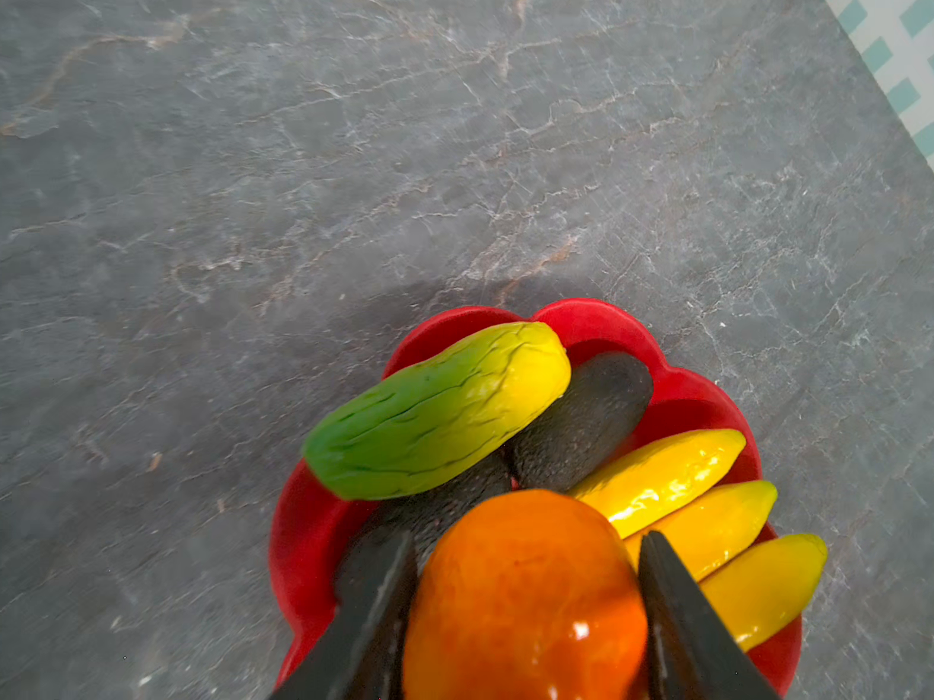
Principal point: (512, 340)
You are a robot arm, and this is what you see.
in camera coordinates (x right, y down, z forward), what is the position of the avocado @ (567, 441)? use mm.

(26, 53, 209)

Where would the orange ball be in the camera's coordinate system (x right, y down, z forward)? Give x, y, z in mm.

(2, 51, 75)

